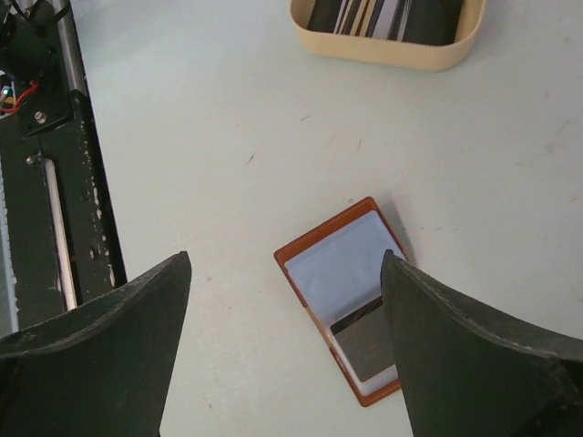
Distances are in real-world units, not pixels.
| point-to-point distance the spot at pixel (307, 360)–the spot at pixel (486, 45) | 36cm |
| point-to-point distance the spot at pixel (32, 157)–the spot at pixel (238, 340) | 34cm |
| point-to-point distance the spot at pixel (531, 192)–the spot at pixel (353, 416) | 25cm |
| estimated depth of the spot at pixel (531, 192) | 35cm |
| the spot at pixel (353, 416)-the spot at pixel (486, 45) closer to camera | The spot at pixel (353, 416) |
